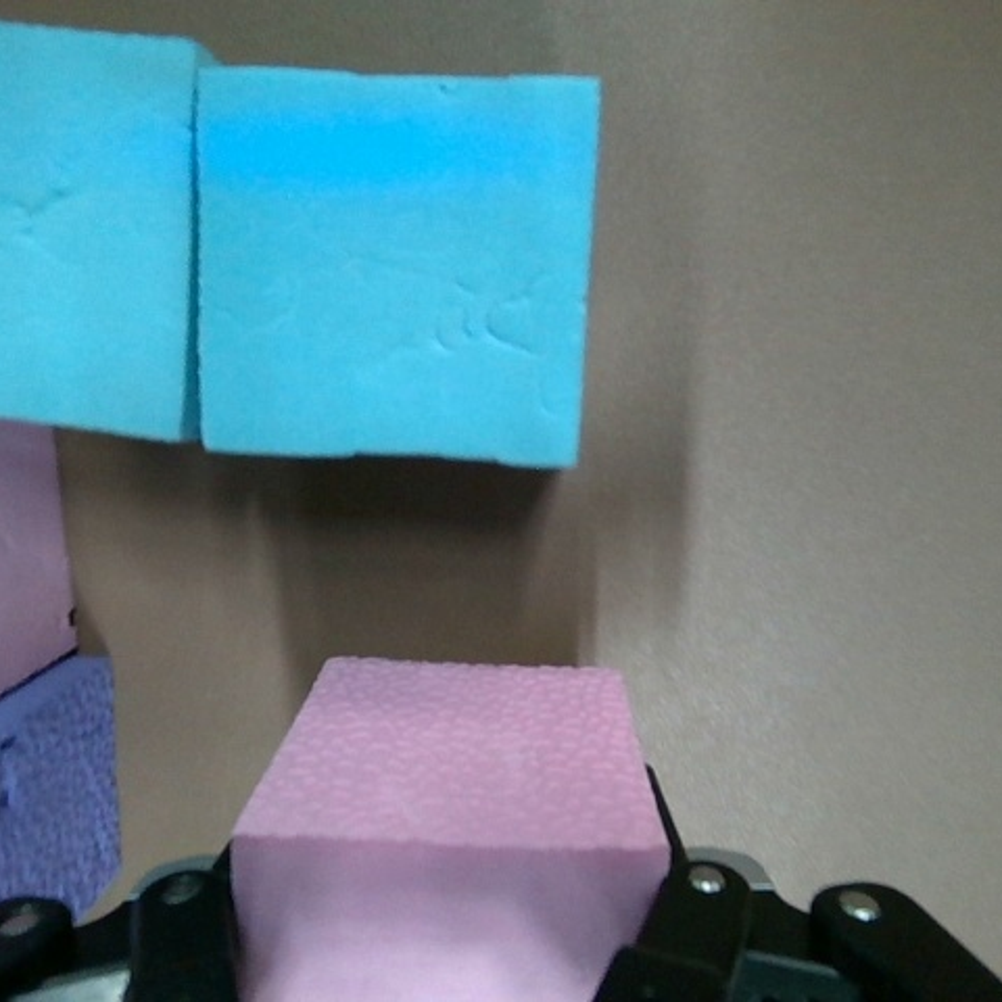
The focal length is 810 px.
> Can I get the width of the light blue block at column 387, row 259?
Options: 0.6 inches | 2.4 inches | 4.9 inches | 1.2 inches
2.4 inches
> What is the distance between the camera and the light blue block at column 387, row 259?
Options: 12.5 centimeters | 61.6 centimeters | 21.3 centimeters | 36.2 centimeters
12.5 centimeters
